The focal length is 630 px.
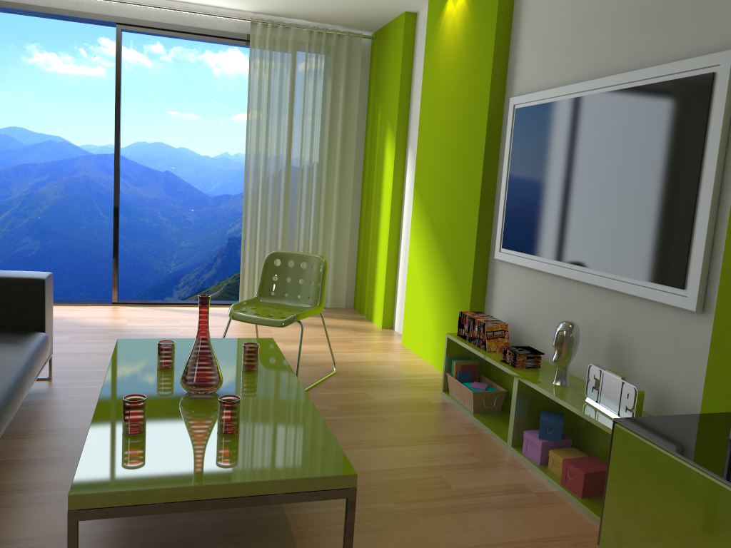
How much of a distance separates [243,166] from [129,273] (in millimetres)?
2856

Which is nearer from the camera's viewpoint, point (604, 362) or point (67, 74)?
point (604, 362)

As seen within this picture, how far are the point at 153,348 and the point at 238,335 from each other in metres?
1.77

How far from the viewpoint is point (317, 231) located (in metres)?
6.00

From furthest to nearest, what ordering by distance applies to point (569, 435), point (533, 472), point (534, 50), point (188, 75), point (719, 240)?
point (188, 75) → point (534, 50) → point (569, 435) → point (533, 472) → point (719, 240)

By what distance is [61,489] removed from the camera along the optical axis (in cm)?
240

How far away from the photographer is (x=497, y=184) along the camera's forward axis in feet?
12.5

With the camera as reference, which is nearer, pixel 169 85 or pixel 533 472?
pixel 533 472

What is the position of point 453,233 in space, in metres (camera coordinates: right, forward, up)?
(0.58, 4.15, 0.26)

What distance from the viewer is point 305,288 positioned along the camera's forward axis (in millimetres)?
4075

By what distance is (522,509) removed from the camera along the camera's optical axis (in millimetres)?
2487

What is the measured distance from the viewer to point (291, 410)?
2.42 m

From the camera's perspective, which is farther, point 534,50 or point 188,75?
point 188,75

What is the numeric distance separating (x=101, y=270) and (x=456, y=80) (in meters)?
9.03

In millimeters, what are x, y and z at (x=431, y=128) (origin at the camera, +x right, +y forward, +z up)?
(475, 4551, 1050)

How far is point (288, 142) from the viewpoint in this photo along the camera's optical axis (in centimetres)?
575

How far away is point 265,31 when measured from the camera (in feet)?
18.3

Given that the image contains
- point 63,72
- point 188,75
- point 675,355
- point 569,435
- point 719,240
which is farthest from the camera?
point 188,75

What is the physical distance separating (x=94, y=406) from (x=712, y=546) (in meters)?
2.82

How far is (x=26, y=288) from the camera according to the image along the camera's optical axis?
3.31 meters

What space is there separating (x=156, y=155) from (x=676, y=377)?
10.5 meters

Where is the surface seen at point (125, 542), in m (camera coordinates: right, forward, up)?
(-0.79, 2.09, -0.89)

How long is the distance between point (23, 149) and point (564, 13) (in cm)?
993
